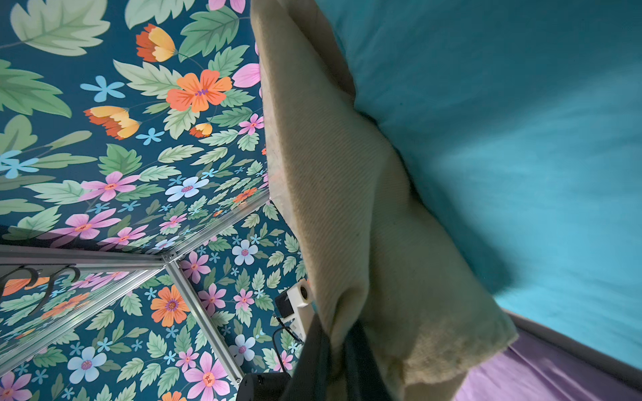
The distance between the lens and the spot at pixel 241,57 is 11 inches.
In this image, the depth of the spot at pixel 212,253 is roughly 32 inches.
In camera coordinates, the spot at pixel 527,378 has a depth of 6 inches.
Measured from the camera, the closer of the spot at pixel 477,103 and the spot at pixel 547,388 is the spot at pixel 477,103.
